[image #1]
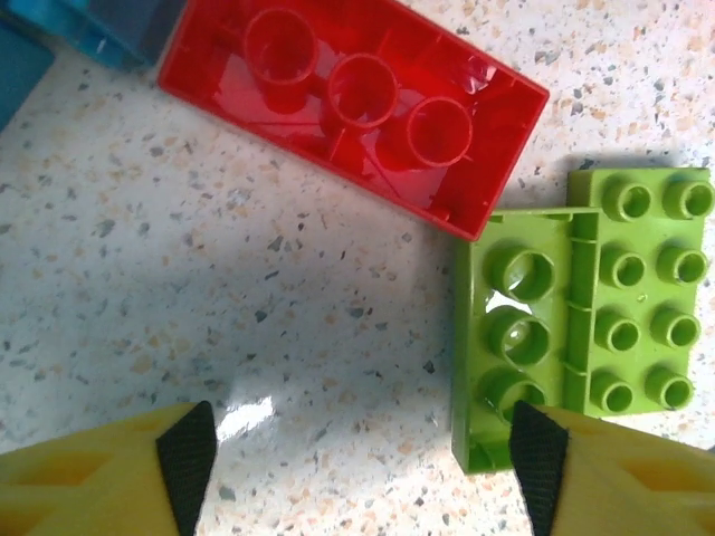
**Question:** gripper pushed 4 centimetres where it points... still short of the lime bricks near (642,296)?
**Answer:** No

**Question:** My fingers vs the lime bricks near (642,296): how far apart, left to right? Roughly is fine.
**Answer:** Right: 7 centimetres

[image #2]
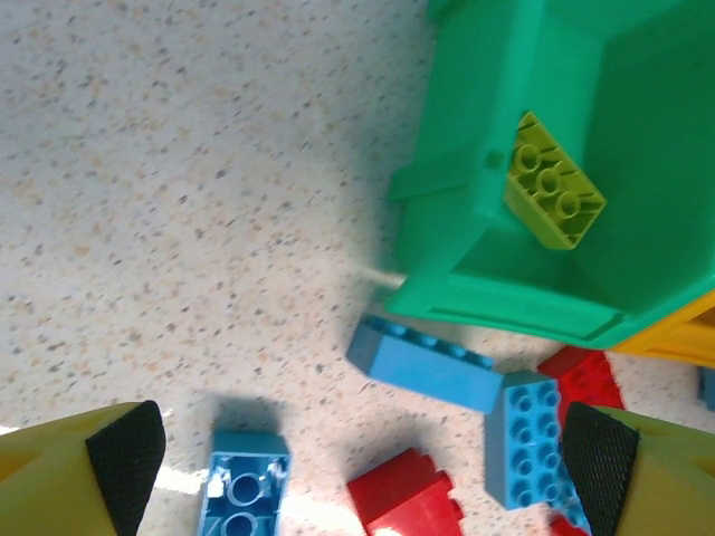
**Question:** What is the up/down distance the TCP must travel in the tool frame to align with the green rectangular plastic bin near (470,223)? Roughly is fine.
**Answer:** Up: 2 centimetres

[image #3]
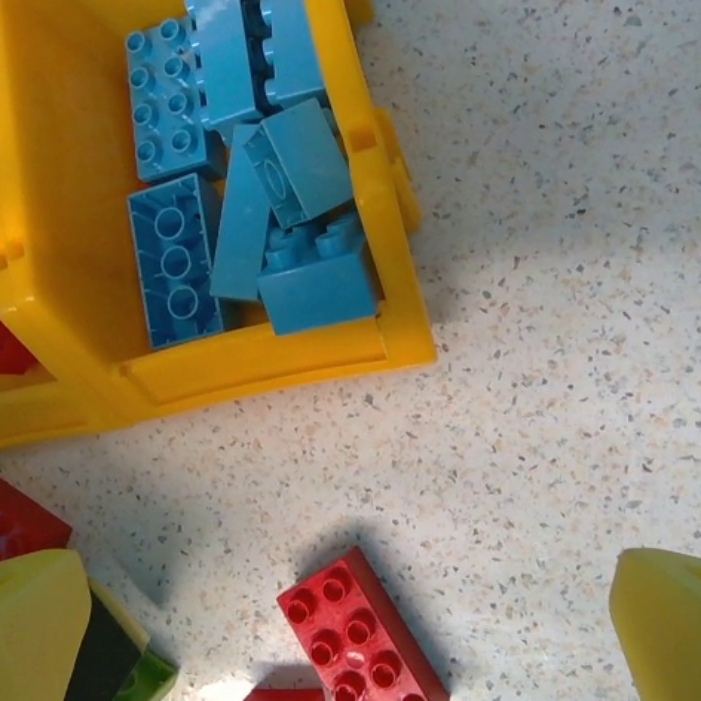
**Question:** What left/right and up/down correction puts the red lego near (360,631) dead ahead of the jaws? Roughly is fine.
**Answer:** Right: 1 centimetre, down: 10 centimetres

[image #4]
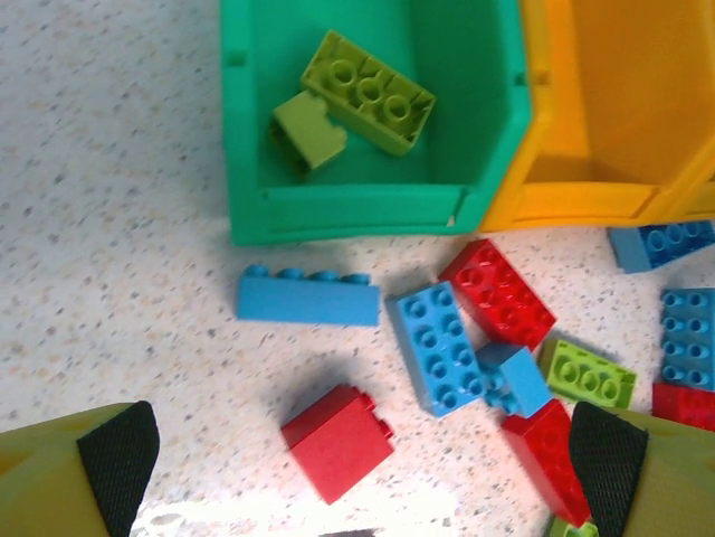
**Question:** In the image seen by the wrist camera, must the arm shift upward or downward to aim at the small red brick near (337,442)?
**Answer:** Down

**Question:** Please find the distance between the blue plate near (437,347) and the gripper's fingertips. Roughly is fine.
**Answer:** 13 centimetres

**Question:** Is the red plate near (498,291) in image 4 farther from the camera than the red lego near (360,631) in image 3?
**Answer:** Yes

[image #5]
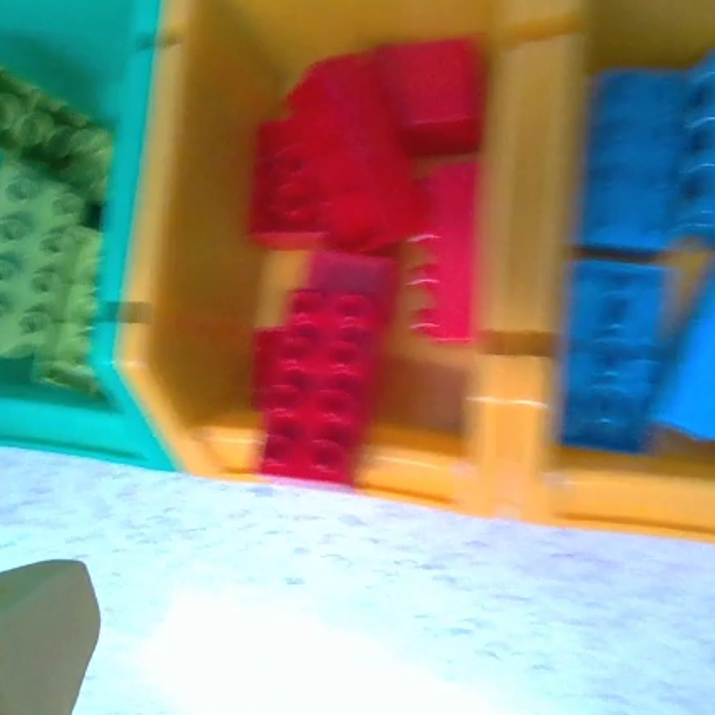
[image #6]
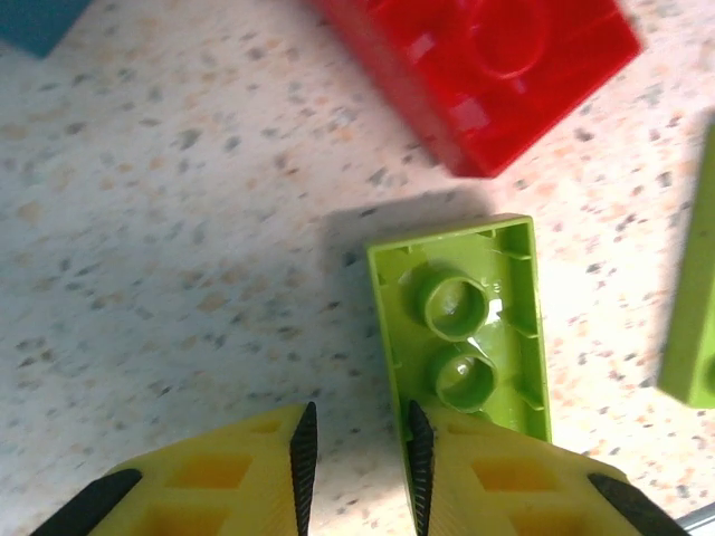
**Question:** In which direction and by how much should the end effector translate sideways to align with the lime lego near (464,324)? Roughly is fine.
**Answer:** Right: 2 centimetres

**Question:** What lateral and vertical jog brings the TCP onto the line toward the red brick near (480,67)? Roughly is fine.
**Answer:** Right: 2 centimetres, up: 7 centimetres

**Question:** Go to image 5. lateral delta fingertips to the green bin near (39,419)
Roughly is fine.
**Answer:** Left: 14 centimetres

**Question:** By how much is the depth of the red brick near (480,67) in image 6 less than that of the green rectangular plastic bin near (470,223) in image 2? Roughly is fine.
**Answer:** 8 centimetres

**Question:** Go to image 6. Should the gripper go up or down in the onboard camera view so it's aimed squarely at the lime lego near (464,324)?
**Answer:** Up

